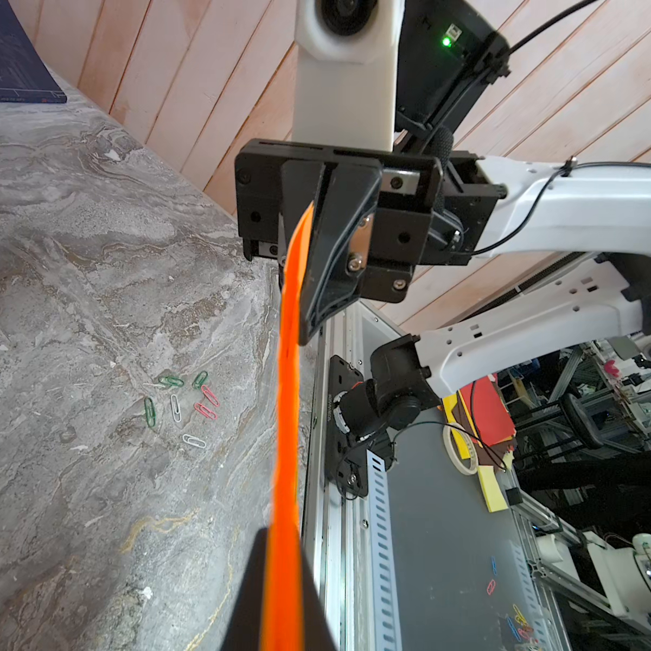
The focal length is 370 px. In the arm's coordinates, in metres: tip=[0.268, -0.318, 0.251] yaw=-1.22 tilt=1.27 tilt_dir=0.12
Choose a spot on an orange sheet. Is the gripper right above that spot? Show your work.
Orange sheet: pixel (280, 613)
Spot straight below the gripper: (69, 625)
Error right in the image: about -0.015 m, ignoring height (the point only appears right of the landing spot because of the viewpoint)
Error up in the image: about -0.017 m, ignoring height (the point only appears above the landing spot because of the viewpoint)
Image right, in the arm's axes = (cos(yaw), sin(yaw)) = (cos(-1.22), sin(-1.22)) = (0.344, -0.939)
Image up, in the arm's axes = (-sin(yaw), cos(yaw)) = (0.939, 0.344)
Move = error right * image right + error up * image up = -0.015 * (0.344, -0.939) + (-0.017) * (0.939, 0.344) = (-0.021, 0.008) m
New position = tip + move = (0.268, -0.318) + (-0.021, 0.008) = (0.247, -0.310) m
Length of the move = sqrt((-0.021)^2 + 0.008^2) = 0.022 m
Lined up (within 0.02 m)? 0.022 >= 0.02, so no
